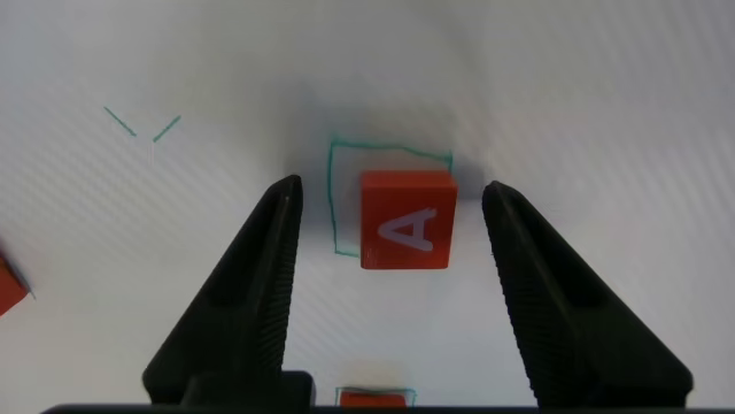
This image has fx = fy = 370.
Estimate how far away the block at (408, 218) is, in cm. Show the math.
Actual size ≈ 3.2 cm
Opposite edges: (408, 171), (408, 268)
Size in pixels = 268 - 171 = 97 px
Distance from the camera = focal length * actual size / size in pixels = 370 * 3.2 / 97 = 12.2 cm
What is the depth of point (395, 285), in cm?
14.3
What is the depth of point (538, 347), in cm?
8.8
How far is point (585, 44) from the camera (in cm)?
10.9
